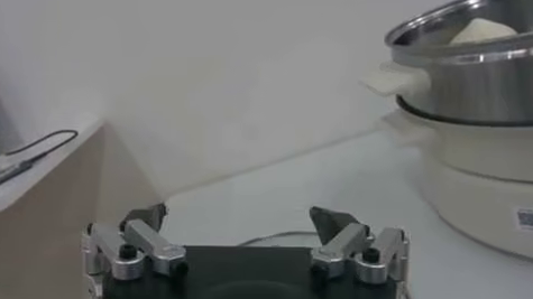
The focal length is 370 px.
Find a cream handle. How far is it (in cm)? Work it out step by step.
Location: (396, 78)
Edges: (361, 78), (429, 78)
Size in the image = 429 - 361 = 68 px
Actual size: about 6.9 cm
Depth = focal length * actual size / size in the image = 370 * 6.9 / 68 = 37.5 cm
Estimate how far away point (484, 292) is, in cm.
33.8
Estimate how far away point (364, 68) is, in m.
0.692
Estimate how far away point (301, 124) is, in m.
0.728
